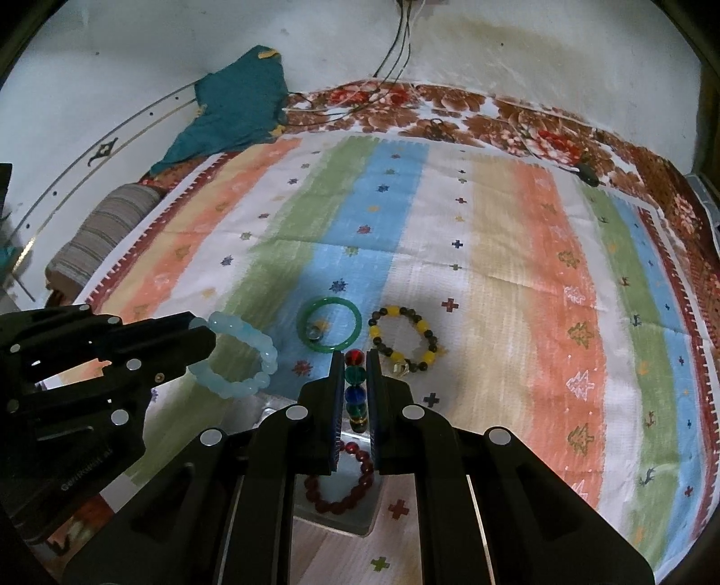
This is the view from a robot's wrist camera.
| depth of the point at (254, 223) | 45cm |
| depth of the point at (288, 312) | 34cm |
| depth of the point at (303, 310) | 34cm |
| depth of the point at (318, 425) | 8cm |
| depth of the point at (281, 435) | 7cm |
